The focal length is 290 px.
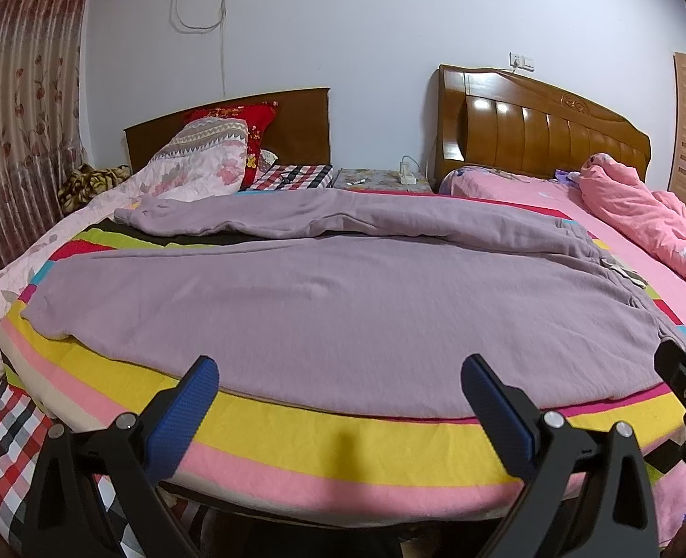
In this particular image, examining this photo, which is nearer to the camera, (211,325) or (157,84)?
(211,325)

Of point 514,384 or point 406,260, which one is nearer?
point 514,384

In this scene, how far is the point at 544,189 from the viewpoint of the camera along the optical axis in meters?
1.083

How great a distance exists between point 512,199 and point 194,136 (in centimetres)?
145.9

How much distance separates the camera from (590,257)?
313 millimetres

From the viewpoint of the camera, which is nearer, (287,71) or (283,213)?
(283,213)

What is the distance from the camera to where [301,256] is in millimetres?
327

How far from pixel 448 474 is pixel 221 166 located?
126.2cm

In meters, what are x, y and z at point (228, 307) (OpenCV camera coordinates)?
(-0.104, 0.026, 0.253)

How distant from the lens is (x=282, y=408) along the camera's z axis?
0.176m

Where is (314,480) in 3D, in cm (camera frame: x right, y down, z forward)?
(-1.5, 11.2, 13.6)

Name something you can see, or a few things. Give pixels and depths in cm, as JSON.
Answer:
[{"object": "pants", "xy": [333, 311], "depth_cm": 25.3}, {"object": "striped blanket", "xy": [342, 444], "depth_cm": 15.6}]

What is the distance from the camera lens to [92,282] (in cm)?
28.9

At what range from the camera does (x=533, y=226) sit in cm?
33.7

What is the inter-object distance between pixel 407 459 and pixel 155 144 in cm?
215.9

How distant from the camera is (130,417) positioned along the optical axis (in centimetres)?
6.2

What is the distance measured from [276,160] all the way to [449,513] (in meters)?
1.726

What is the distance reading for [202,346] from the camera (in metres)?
0.213
